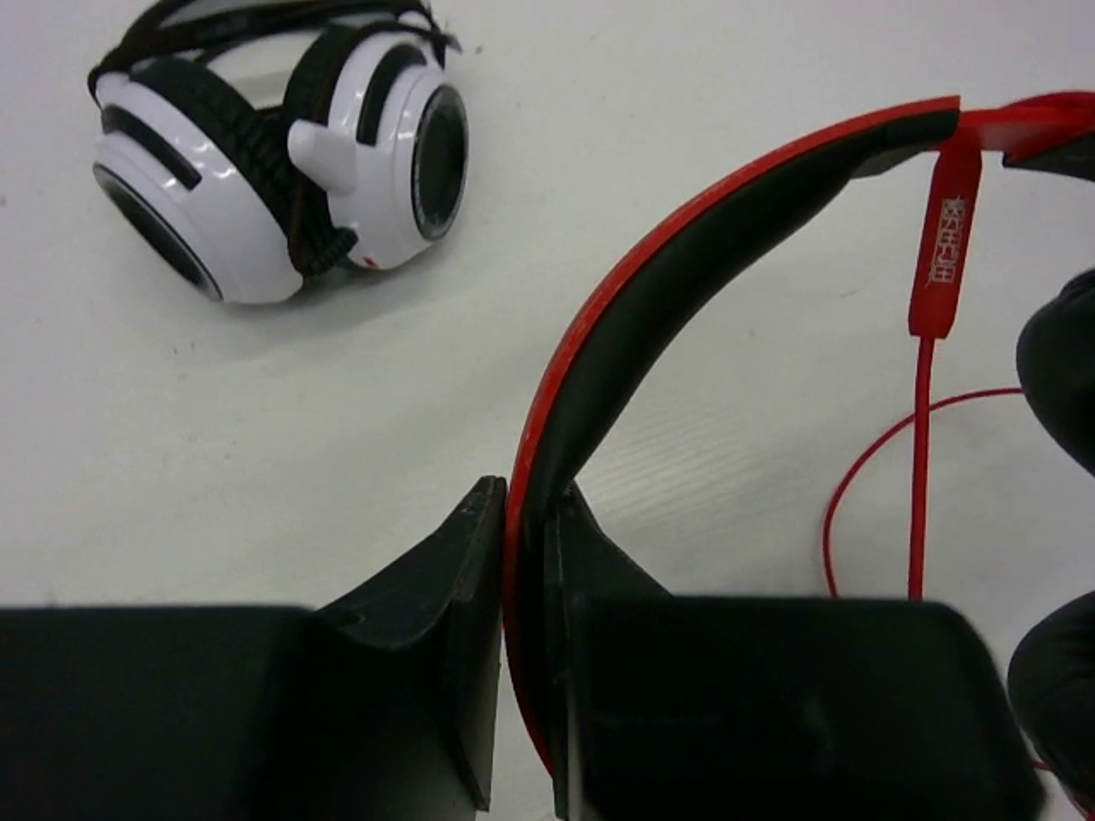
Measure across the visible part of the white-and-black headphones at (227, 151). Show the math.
Physical size ≈ 14.5 cm
Edge pixels: (98, 151), (466, 151)
Size in the image = 466 − 98 = 368 px
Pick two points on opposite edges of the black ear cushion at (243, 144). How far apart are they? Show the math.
Physical size ≈ 6.9 cm
Edge pixels: (160, 60), (290, 191)
Size in the image = √((290 − 160)² + (191 − 60)²) = 185 px
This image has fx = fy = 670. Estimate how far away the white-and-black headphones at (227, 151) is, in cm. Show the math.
Distance from the camera = focal length × physical size / size in the image = 670 × 14.5 / 368 = 26.4 cm
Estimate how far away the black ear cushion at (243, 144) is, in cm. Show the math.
Distance from the camera = focal length × physical size / size in the image = 670 × 6.9 / 185 = 25.0 cm
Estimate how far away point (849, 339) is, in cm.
34.2
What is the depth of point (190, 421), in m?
0.294
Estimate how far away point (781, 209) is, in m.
0.122
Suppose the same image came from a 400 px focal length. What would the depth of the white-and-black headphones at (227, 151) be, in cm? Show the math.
Distance from the camera = focal length × physical size / size in the image = 400 × 14.5 / 368 = 15.8 cm
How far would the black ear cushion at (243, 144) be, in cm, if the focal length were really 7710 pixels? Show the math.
Distance from the camera = focal length × physical size / size in the image = 7710 × 6.9 / 185 = 287.6 cm
